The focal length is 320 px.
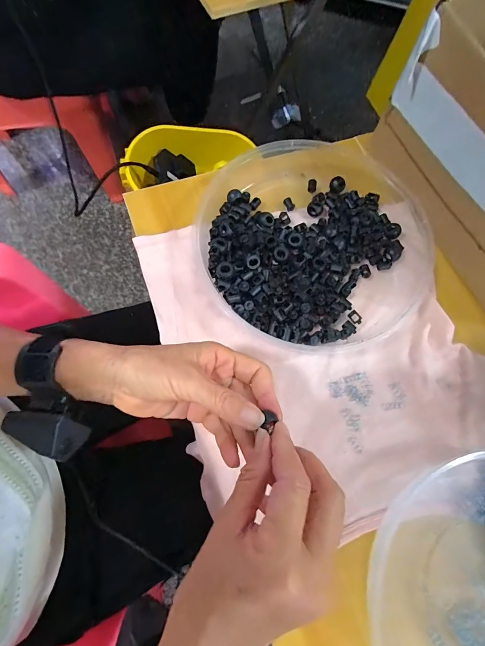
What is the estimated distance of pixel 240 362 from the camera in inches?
10.01

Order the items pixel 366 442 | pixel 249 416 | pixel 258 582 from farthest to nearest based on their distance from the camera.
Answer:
pixel 366 442 > pixel 249 416 > pixel 258 582

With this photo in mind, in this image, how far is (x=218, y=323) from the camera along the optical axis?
317 millimetres

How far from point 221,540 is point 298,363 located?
170 millimetres

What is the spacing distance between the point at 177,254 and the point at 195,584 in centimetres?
27.5

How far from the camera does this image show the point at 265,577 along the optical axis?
0.152 meters

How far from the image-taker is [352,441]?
29.6cm

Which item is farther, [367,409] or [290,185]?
[290,185]

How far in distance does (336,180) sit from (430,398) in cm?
25.4

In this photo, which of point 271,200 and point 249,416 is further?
point 271,200

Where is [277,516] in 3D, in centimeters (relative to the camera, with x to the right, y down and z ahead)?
(1.8, 10.1, 16.7)

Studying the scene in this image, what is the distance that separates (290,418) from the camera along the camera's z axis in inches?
11.80

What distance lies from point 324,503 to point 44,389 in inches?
8.59

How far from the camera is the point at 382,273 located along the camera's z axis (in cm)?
34.9

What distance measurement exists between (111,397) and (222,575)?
143mm

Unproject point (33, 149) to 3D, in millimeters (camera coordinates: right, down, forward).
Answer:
(-651, -540, 996)

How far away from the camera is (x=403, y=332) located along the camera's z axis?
12.79 inches

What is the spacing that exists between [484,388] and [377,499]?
0.155 metres

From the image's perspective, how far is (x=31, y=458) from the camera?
0.299 meters

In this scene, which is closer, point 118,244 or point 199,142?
point 199,142

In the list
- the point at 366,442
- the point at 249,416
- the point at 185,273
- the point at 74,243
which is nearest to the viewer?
the point at 249,416

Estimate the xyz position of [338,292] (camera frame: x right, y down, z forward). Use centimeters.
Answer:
(9.8, -3.1, 32.8)

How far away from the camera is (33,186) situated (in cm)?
93.3
